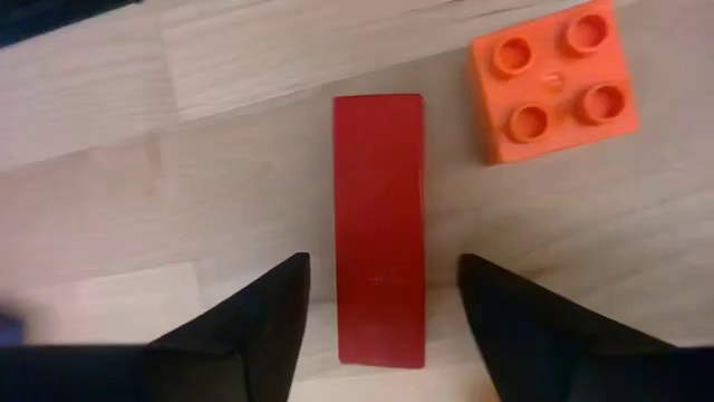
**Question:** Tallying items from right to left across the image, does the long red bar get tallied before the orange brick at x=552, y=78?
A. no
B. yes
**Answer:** A

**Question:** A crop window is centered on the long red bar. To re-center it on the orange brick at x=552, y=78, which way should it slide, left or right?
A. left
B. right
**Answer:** B

